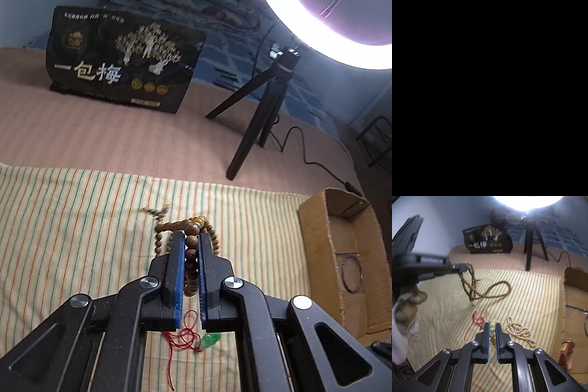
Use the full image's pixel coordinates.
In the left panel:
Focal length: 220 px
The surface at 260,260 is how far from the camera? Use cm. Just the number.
27.4
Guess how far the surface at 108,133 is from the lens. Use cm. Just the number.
29.3
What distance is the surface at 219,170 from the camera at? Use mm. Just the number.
335
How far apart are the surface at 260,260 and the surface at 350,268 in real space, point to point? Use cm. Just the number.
20.9
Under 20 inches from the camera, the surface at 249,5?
Nope
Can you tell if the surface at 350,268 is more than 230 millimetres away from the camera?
Yep
